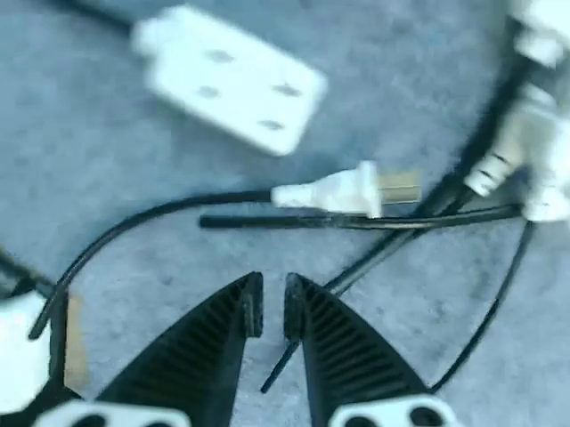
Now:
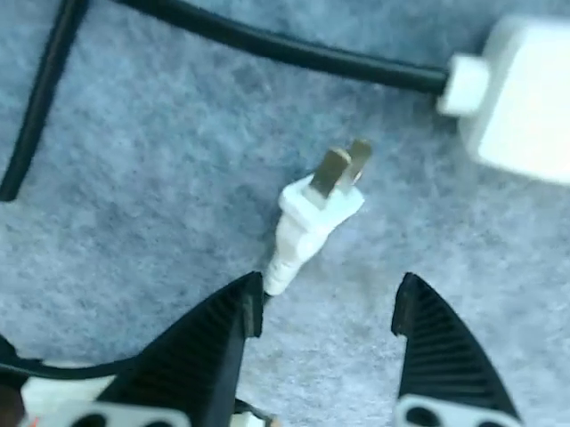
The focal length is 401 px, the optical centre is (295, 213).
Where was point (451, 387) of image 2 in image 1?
on the gripper
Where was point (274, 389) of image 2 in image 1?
out of view
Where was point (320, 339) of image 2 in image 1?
out of view
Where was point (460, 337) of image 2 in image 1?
on the gripper
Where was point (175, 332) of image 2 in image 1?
on the gripper
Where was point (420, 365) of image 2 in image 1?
on the gripper
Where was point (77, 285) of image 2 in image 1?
out of view
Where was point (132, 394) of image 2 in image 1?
on the gripper
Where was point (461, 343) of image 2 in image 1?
on the gripper
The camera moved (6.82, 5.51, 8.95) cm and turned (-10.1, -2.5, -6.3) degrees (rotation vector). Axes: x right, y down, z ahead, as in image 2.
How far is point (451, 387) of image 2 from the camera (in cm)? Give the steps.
Same point in image 1: it moves with the camera, so can't triangulate
Depth by eye: about 8.1 cm
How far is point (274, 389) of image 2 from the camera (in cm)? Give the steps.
Same point in image 1: out of view, so can't triangulate
Depth by eye: about 16.2 cm
